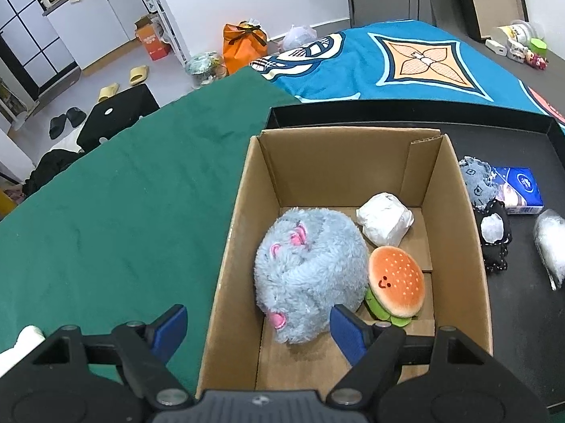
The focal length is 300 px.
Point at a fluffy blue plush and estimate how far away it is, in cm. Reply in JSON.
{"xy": [311, 259], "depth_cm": 18.5}
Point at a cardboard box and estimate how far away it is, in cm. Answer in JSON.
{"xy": [158, 49], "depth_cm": 155.4}
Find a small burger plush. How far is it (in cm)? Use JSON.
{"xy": [396, 291], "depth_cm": 19.3}
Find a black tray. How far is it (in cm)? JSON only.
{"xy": [494, 134], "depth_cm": 27.3}
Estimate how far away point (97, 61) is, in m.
1.850
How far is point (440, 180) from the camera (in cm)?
19.4
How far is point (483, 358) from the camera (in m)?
0.064
